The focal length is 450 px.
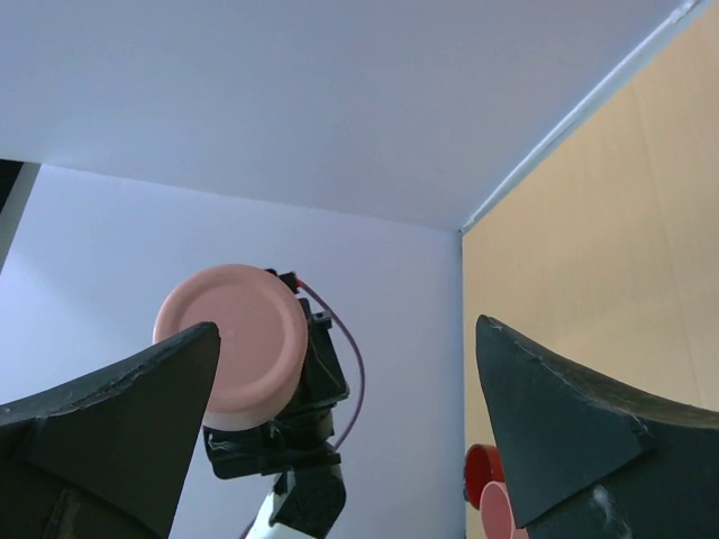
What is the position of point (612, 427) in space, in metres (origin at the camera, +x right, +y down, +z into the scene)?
(0.036, 0.022, 0.064)

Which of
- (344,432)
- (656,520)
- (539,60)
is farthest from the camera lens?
(344,432)

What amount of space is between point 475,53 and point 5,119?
78.0 cm

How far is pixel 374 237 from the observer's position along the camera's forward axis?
3.292 feet

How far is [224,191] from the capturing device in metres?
0.935

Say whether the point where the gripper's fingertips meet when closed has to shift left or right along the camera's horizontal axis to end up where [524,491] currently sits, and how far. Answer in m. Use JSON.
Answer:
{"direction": "right", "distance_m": 0.043}

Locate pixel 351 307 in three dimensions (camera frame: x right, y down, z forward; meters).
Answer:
(-0.022, 0.073, 0.937)

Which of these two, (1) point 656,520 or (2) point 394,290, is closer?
(1) point 656,520

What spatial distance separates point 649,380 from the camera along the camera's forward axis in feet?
1.563

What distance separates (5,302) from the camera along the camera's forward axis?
2.550 feet

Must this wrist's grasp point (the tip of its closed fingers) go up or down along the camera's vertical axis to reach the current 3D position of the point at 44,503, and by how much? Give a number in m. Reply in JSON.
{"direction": "down", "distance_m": 0.018}

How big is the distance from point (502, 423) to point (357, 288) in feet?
2.754

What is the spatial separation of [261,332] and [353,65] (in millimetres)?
552

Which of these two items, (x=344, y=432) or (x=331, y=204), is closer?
(x=344, y=432)

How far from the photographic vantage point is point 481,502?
22.59 inches

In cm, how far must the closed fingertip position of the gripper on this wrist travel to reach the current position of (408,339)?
81.2

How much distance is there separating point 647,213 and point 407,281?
535mm

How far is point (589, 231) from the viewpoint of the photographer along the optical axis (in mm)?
612

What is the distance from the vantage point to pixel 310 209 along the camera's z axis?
0.986 meters

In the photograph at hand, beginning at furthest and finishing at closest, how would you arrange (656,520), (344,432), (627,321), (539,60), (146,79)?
(344,432) → (146,79) → (539,60) → (627,321) → (656,520)

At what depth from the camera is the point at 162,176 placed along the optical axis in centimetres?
89.3

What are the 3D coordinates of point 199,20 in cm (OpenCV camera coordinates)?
(-21.1, -32.8, 57.1)

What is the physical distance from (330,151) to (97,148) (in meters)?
0.435

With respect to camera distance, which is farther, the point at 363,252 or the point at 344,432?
the point at 363,252

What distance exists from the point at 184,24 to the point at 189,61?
6.2cm

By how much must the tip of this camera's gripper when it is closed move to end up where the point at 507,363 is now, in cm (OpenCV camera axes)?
(4.2, 0.4, -3.6)

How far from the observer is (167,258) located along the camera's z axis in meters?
0.872
